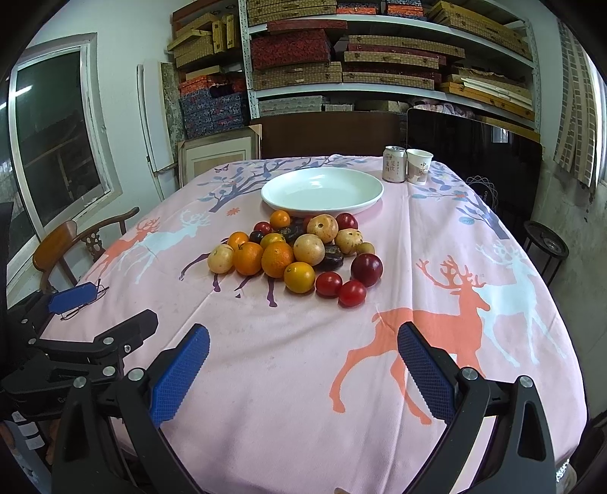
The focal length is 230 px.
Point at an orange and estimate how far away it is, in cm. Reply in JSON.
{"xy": [277, 256], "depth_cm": 28.8}
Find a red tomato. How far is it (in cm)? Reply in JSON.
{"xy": [329, 282], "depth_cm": 26.8}
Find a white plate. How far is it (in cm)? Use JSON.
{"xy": [306, 191], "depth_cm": 52.4}
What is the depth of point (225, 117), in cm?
133.3
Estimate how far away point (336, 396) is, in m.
0.175
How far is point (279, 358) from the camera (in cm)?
21.2
